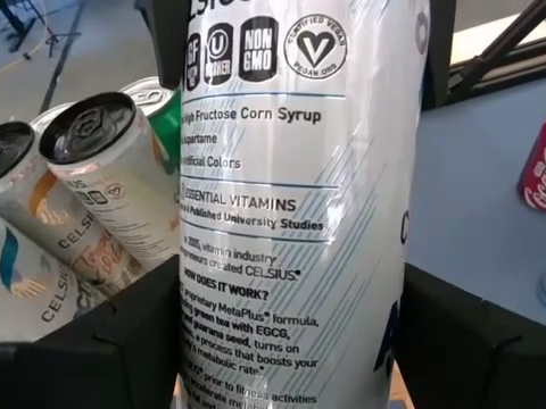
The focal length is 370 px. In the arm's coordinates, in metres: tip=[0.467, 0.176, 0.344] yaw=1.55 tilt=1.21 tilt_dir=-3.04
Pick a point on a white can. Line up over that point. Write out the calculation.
White can: at (305, 67)
Where the gripper would land: (282, 271)
Gap right in the image ≈ 0.019 m
Gap up in the image ≈ -0.002 m
Image right, in the arm's axes = (cos(yaw), sin(yaw)) = (cos(1.55), sin(1.55)) = (0.021, 1.000)
Image up, in the arm's axes = (-sin(yaw), cos(yaw)) = (-1.000, 0.021)
Move = gap right * image right + gap up * image up = 0.019 * (0.021, 1.000) + (-0.002) * (-1.000, 0.021) = (0.002, 0.019) m
New position = tip + move = (0.467, 0.176) + (0.002, 0.019) = (0.469, 0.195) m
Distance to move = sqrt(0.002^2 + 0.019^2) = 0.019 m
Lined up already (within 0.02 m)? 0.019 < 0.02, so yes
